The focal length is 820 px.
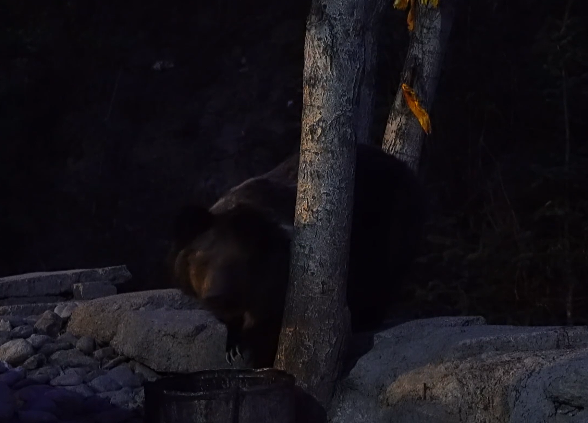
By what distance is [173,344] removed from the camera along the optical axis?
13.1 feet

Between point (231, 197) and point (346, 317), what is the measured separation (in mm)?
1149

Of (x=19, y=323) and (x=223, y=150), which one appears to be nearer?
(x=19, y=323)

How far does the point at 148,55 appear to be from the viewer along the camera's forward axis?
943 cm

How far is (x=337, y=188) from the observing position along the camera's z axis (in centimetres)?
315

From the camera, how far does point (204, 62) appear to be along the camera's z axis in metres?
9.48

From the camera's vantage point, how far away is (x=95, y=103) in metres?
9.41

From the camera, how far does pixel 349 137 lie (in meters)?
3.15

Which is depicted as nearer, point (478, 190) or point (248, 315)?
point (248, 315)

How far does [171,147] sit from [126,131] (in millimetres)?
579

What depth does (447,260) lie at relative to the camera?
6680 mm

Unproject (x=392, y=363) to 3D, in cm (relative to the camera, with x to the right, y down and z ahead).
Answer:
(39, 60, 325)

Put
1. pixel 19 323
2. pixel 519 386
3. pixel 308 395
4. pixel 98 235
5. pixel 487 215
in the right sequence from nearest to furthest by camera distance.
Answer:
pixel 519 386
pixel 308 395
pixel 19 323
pixel 487 215
pixel 98 235

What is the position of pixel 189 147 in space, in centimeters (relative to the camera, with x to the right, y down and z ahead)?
(-119, -73, 930)

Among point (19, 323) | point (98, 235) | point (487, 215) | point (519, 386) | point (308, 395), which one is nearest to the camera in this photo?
point (519, 386)

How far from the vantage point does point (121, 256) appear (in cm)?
902

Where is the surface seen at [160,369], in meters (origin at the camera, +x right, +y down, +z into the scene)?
(-0.66, 0.78, 4.03)

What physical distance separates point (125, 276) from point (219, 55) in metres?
4.14

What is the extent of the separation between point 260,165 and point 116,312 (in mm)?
4592

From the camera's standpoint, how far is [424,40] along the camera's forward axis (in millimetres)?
5094

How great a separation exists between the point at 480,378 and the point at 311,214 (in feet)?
2.94

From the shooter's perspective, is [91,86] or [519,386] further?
[91,86]

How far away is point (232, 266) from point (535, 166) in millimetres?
3368
